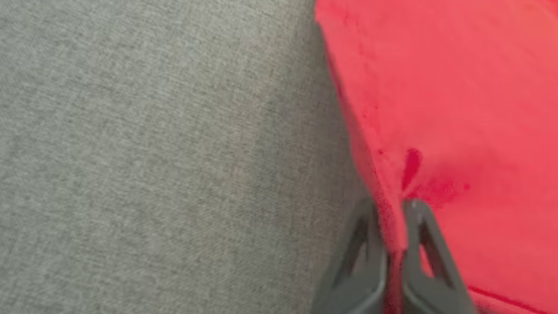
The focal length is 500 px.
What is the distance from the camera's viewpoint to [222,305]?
0.138 m

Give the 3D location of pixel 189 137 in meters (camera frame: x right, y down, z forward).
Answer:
(-0.027, -0.006, 0.161)

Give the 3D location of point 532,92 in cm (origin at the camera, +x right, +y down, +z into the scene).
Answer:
(13.2, -3.5, 24.0)

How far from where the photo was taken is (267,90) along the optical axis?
18.1 cm

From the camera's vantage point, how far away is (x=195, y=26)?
18.6 centimetres

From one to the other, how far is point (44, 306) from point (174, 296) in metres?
0.029

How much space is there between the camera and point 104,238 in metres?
0.138

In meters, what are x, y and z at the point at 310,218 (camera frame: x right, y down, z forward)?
(0.010, 0.020, 0.159)

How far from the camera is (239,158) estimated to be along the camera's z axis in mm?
162

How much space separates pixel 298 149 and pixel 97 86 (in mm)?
63

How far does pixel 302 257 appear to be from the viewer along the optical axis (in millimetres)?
151

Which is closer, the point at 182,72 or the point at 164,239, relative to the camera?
the point at 164,239

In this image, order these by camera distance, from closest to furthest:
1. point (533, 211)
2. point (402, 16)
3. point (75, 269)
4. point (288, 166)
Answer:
1. point (75, 269)
2. point (288, 166)
3. point (533, 211)
4. point (402, 16)

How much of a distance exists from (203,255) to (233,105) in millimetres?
54

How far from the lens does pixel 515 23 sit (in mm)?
280

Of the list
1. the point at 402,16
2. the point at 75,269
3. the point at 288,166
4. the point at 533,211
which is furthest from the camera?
the point at 402,16

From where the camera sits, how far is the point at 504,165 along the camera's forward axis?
0.196m

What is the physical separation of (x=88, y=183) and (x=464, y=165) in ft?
0.431

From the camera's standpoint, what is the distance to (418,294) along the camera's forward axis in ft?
0.249

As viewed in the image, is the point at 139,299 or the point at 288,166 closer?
the point at 139,299

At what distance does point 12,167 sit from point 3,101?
2.0 centimetres

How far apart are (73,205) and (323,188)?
7.3 cm

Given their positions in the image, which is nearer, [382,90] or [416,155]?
[416,155]
